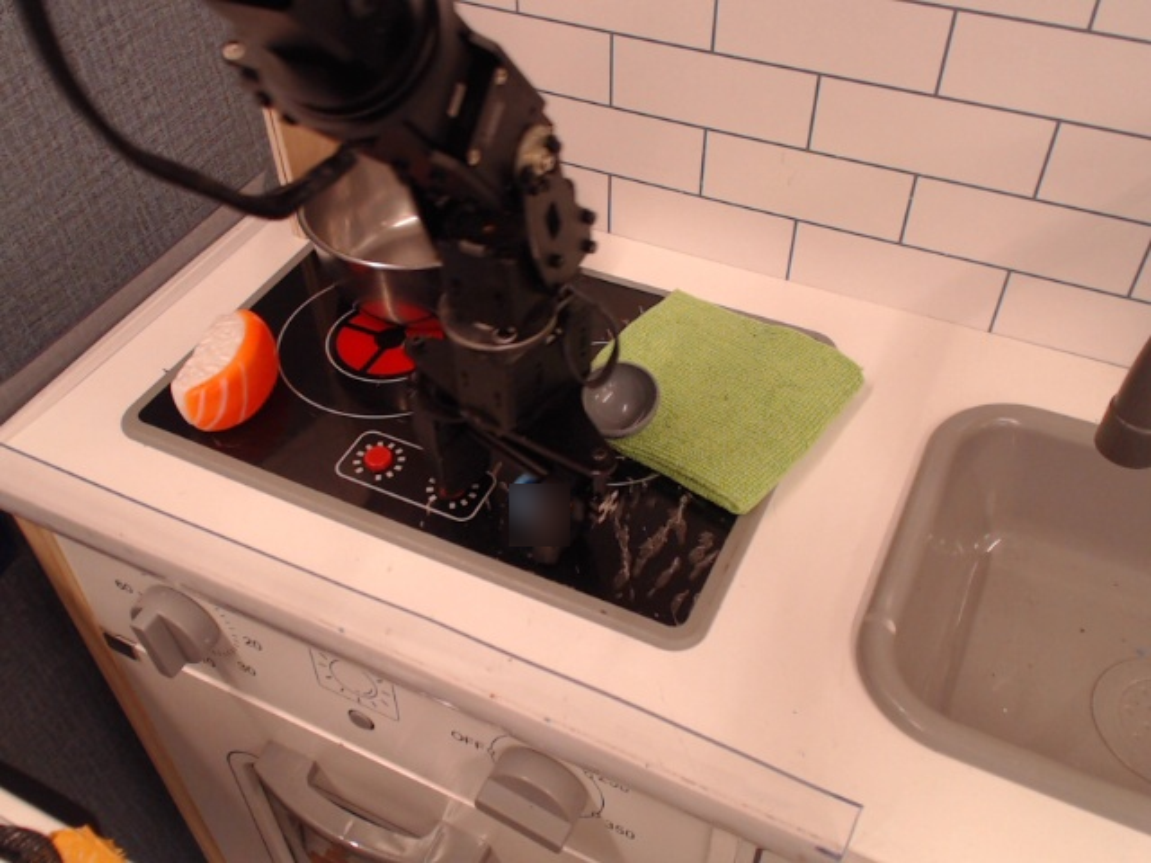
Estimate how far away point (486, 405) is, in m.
0.395
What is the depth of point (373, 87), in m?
0.245
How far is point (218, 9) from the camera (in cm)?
23.2
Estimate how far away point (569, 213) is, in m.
0.349
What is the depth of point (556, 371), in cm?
39.8
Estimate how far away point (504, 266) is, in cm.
34.2
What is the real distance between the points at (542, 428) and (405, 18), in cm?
18.2
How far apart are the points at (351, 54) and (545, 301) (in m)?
0.148
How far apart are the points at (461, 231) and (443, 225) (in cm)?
0.7
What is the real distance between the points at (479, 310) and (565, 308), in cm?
3.5
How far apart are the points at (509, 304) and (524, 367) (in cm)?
3.2
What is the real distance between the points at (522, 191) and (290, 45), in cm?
9.1
